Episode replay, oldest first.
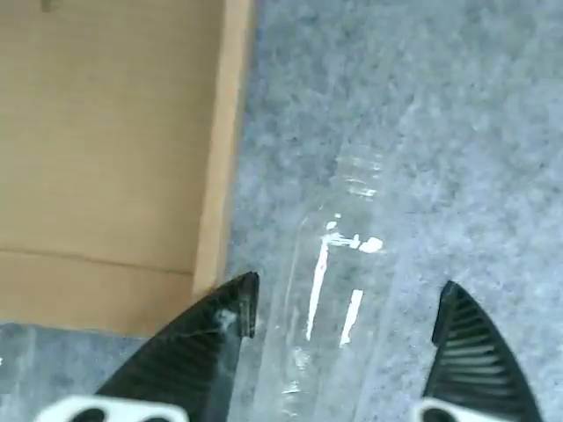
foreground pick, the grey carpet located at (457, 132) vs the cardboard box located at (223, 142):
The cardboard box
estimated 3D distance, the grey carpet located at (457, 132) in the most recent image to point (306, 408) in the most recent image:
13.1 centimeters
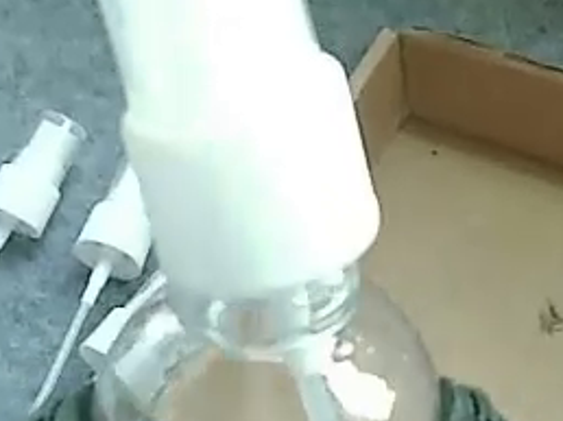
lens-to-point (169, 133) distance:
8.2 centimeters
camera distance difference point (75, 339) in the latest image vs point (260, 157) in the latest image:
23.3 centimeters
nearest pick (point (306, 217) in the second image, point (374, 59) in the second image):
Point (306, 217) in the second image
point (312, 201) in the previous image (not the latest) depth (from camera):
14.9 centimeters
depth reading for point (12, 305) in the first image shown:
11.9 centimeters
